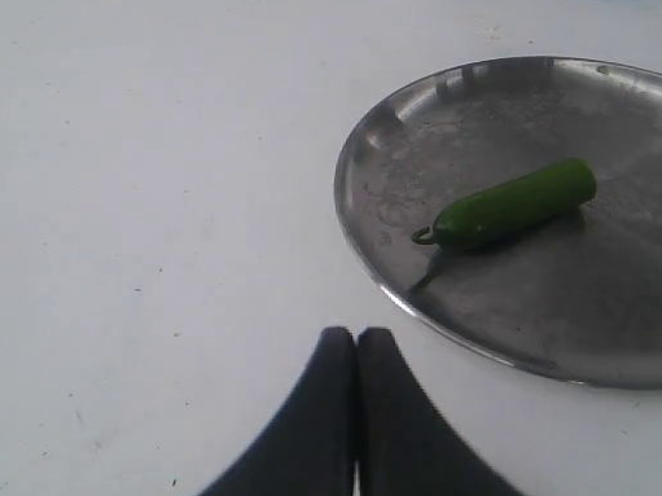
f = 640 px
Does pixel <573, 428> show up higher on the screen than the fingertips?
no

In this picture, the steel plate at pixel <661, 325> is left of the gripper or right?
right

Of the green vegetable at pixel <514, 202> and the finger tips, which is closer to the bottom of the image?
the finger tips

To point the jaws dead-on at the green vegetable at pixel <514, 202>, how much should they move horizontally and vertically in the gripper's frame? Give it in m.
right 0.079 meters, down 0.035 meters

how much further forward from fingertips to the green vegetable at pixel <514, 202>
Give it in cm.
~18.8 centimeters

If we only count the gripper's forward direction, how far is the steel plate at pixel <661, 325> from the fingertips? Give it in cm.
~13.9 centimeters

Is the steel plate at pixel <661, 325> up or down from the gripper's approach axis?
down

